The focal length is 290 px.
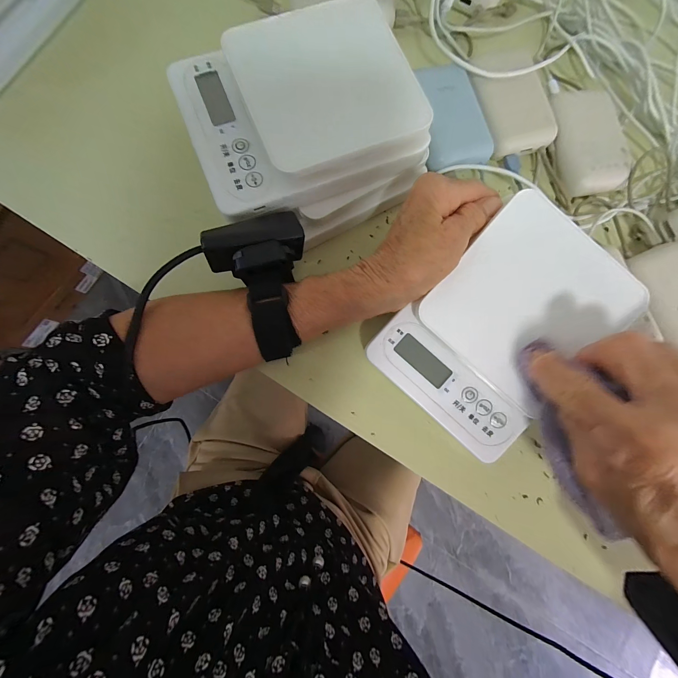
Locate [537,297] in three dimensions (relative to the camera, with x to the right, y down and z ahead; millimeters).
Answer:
(143, -30, 211)

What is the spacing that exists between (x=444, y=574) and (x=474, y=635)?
0.206m

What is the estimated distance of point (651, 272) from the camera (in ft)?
0.846

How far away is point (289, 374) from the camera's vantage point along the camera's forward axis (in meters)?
0.244

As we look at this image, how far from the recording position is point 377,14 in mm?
214

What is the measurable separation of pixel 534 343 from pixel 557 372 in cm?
3.4

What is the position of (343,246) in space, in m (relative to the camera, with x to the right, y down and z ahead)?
(0.004, -0.086, 0.270)

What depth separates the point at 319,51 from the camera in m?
0.214

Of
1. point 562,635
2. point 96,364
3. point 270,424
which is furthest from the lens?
point 562,635

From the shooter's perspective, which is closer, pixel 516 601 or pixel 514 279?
pixel 514 279

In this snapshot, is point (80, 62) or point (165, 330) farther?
point (80, 62)

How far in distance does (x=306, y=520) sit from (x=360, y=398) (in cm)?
19.6

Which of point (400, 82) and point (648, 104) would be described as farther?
point (648, 104)

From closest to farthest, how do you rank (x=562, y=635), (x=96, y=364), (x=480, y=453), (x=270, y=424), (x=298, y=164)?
(x=96, y=364), (x=298, y=164), (x=480, y=453), (x=270, y=424), (x=562, y=635)

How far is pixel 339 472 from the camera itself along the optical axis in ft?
1.655

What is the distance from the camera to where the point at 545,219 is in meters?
0.209

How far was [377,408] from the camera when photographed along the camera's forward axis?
249 millimetres

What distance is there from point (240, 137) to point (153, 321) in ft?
0.493

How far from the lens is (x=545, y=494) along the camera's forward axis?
0.244 meters

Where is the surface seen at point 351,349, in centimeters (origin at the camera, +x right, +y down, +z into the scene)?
(1.1, 0.9, 25.4)

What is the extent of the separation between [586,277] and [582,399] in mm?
103

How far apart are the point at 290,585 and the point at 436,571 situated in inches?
35.56

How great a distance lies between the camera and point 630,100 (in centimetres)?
30.7
